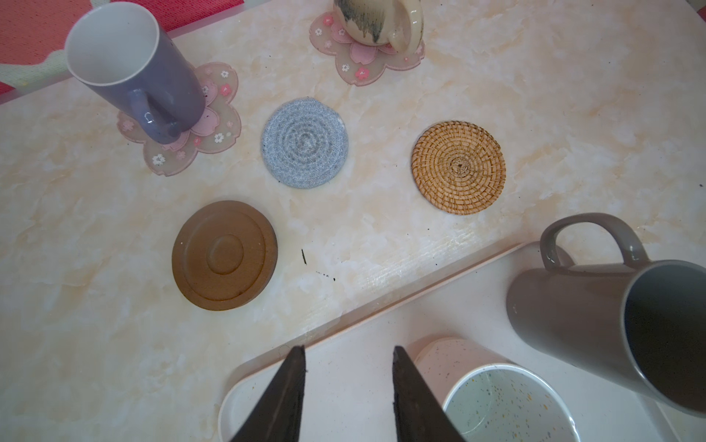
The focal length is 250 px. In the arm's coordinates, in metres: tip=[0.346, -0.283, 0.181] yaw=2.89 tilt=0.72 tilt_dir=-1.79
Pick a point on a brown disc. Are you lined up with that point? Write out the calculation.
Brown disc: pixel (224, 252)
Spot straight below the gripper: (349, 311)
Error right in the picture ~ -0.135 m
Error up in the picture ~ 0.057 m
Picture right, in the arm's axes = (cos(yaw), sin(yaw)) = (cos(2.89), sin(2.89)) = (-0.969, 0.249)
Picture up, in the arm's axes = (-sin(yaw), cos(yaw)) = (-0.249, -0.969)
Move = error right * picture right + error up * picture up = -0.135 * (-0.969, 0.249) + 0.057 * (-0.249, -0.969) = (0.117, -0.089) m
Goal = tip + move = (0.346, -0.283) + (0.117, -0.089) = (0.463, -0.372) m
Distance to move = sqrt(0.117**2 + (-0.089)**2) = 0.147 m
Lined up (within 0.02 m)? 0.147 >= 0.02, so no
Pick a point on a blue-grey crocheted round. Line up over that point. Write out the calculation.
Blue-grey crocheted round: pixel (305, 135)
Spot straight below the gripper: (349, 311)
Error right in the picture ~ -0.050 m
Error up in the picture ~ 0.186 m
Picture right, in the arm's axes = (cos(yaw), sin(yaw)) = (cos(2.89), sin(2.89)) = (-0.969, 0.249)
Picture up, in the arm's axes = (-sin(yaw), cos(yaw)) = (-0.249, -0.969)
Move = error right * picture right + error up * picture up = -0.050 * (-0.969, 0.249) + 0.186 * (-0.249, -0.969) = (0.002, -0.193) m
Goal = tip + move = (0.346, -0.283) + (0.002, -0.193) = (0.348, -0.476) m
Distance to move = sqrt(0.002**2 + (-0.193)**2) = 0.193 m
Lined up before the move (within 0.02 m)? 0.193 >= 0.02, so no
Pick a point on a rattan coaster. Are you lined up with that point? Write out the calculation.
Rattan coaster: pixel (457, 155)
Spot straight below the gripper: (349, 311)
Error right in the picture ~ 0.128 m
Error up in the picture ~ 0.160 m
Picture right, in the arm's axes = (cos(yaw), sin(yaw)) = (cos(2.89), sin(2.89)) = (-0.969, 0.249)
Picture up, in the arm's axes = (-sin(yaw), cos(yaw)) = (-0.249, -0.969)
Move = error right * picture right + error up * picture up = 0.128 * (-0.969, 0.249) + 0.160 * (-0.249, -0.969) = (-0.164, -0.123) m
Goal = tip + move = (0.346, -0.283) + (-0.164, -0.123) = (0.182, -0.406) m
Distance to move = sqrt((-0.164)**2 + (-0.123)**2) = 0.205 m
Lined up (within 0.02 m)? 0.205 >= 0.02, so no
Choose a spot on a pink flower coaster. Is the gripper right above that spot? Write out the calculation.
Pink flower coaster: pixel (361, 62)
Spot straight below the gripper: (349, 311)
Error right in the picture ~ 0.020 m
Error up in the picture ~ 0.288 m
Picture right, in the arm's axes = (cos(yaw), sin(yaw)) = (cos(2.89), sin(2.89)) = (-0.969, 0.249)
Picture up, in the arm's axes = (-sin(yaw), cos(yaw)) = (-0.249, -0.969)
Move = error right * picture right + error up * picture up = 0.020 * (-0.969, 0.249) + 0.288 * (-0.249, -0.969) = (-0.091, -0.274) m
Goal = tip + move = (0.346, -0.283) + (-0.091, -0.274) = (0.255, -0.557) m
Distance to move = sqrt((-0.091)**2 + (-0.274)**2) = 0.289 m
Lined up (within 0.02 m)? 0.289 >= 0.02, so no
